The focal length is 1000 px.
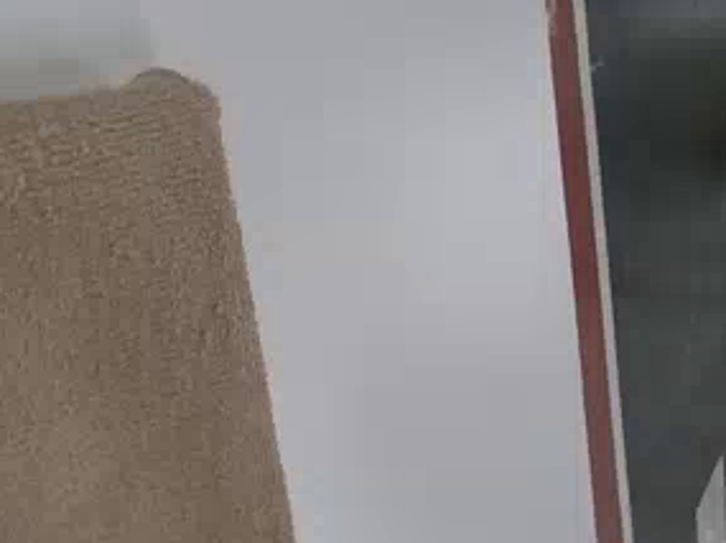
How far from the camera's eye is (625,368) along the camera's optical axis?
3.543 meters

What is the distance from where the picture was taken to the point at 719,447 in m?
4.875

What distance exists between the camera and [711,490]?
4.729 meters

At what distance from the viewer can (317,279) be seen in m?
0.372

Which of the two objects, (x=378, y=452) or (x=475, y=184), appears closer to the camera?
(x=378, y=452)

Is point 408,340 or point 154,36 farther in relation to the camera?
point 408,340

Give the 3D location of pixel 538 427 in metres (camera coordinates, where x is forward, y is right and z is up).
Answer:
(0.558, 0.097, -0.086)

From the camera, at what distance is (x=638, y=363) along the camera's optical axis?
12.028 feet

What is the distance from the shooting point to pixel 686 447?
4.330 m

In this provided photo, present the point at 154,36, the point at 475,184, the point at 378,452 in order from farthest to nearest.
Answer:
the point at 475,184 → the point at 378,452 → the point at 154,36

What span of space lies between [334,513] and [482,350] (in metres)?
0.142

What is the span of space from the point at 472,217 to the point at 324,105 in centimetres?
13.3

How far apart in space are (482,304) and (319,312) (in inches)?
5.59

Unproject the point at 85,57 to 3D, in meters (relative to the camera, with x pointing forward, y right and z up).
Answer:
(0.274, -0.076, 0.059)

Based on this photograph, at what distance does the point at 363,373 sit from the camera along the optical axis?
0.399m

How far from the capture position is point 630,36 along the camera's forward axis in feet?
11.557

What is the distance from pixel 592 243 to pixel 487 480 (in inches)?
108.82

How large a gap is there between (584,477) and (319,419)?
30.4 cm

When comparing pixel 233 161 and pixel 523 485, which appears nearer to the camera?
pixel 233 161

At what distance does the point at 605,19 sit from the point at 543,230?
2.902 metres

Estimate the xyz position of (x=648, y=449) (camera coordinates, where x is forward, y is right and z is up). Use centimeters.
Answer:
(382.2, 107.9, -67.8)

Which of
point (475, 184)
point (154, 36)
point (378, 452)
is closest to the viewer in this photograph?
point (154, 36)

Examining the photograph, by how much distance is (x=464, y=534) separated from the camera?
1.579 feet
